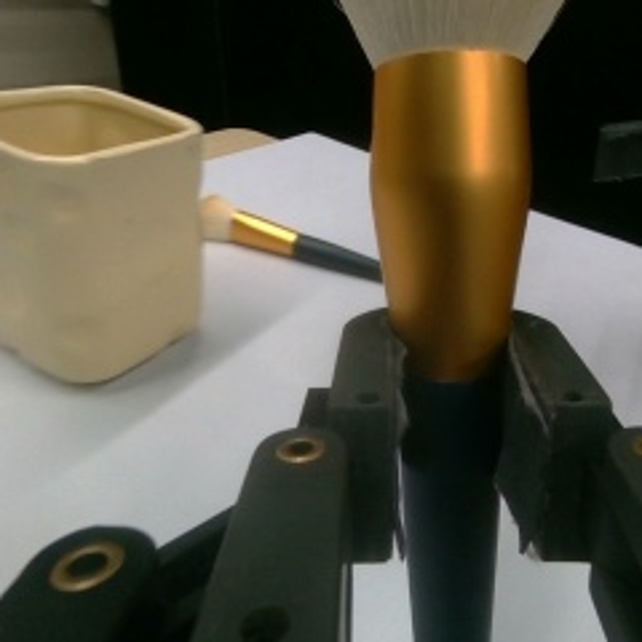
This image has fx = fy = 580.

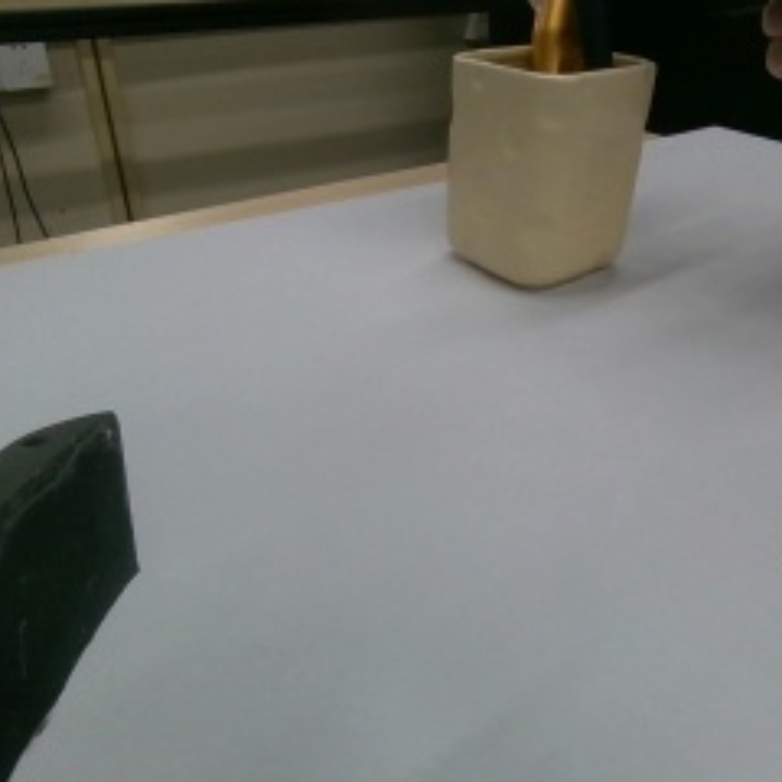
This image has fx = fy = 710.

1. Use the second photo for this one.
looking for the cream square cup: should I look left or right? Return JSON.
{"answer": "right"}
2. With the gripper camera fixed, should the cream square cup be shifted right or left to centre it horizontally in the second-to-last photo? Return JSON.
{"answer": "right"}
